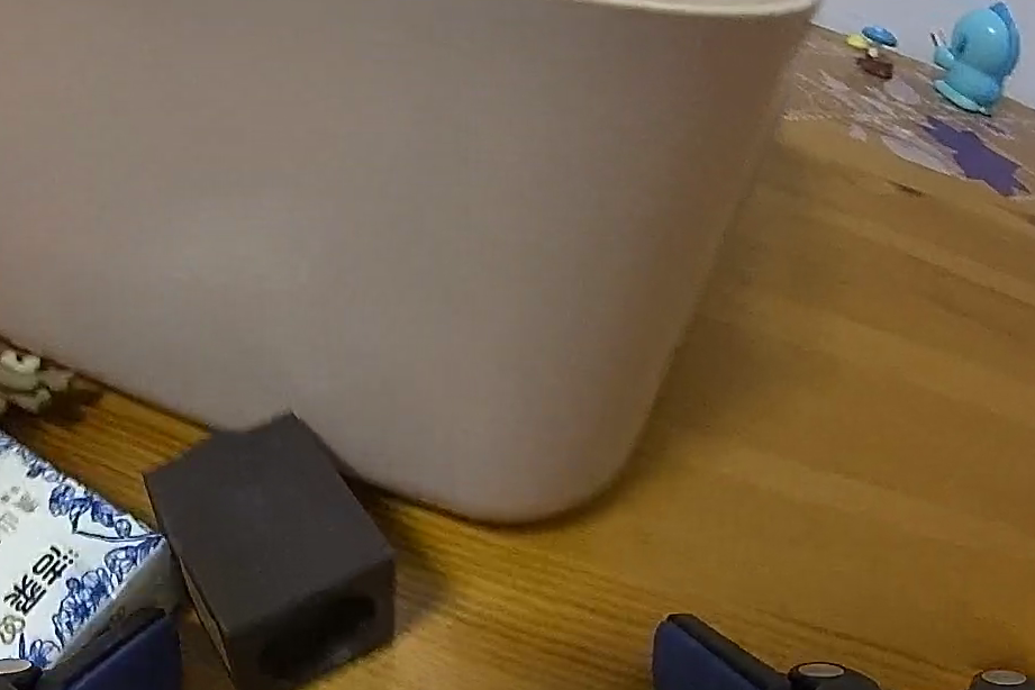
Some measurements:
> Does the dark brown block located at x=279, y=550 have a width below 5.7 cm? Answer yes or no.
yes
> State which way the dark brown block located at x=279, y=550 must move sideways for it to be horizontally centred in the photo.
right
